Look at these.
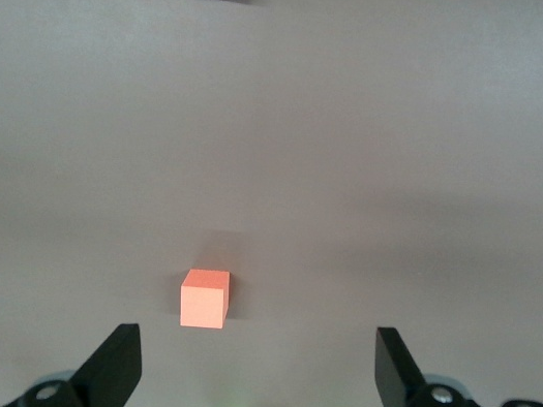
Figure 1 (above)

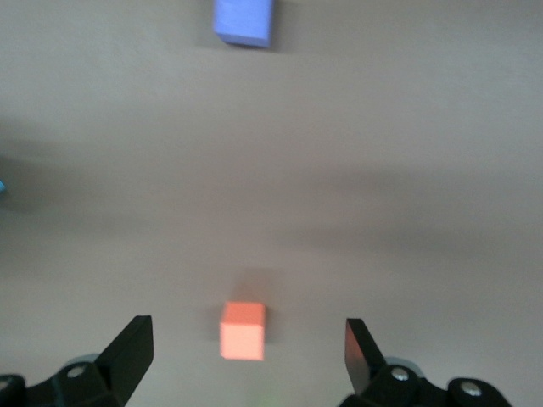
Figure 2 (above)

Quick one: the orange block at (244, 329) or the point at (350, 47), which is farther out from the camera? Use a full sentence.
Between the point at (350, 47) and the orange block at (244, 329), the object deeper in the scene is the orange block at (244, 329).
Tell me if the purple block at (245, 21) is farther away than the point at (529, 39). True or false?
False.
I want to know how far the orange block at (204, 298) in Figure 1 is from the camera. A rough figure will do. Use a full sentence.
In camera coordinates, the orange block at (204, 298) in Figure 1 has a depth of 58 centimetres.
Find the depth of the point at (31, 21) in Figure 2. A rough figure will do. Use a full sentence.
The range from the camera to the point at (31, 21) in Figure 2 is 42 centimetres.
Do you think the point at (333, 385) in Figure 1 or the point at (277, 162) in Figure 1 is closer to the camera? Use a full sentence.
Of the point at (333, 385) in Figure 1 and the point at (277, 162) in Figure 1, the camera is closer to the point at (277, 162) in Figure 1.
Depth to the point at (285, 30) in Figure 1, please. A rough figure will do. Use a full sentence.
The estimated depth of the point at (285, 30) in Figure 1 from the camera is 52 centimetres.
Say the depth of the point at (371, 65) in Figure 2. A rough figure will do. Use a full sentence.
The point at (371, 65) in Figure 2 has a depth from the camera of 44 centimetres.
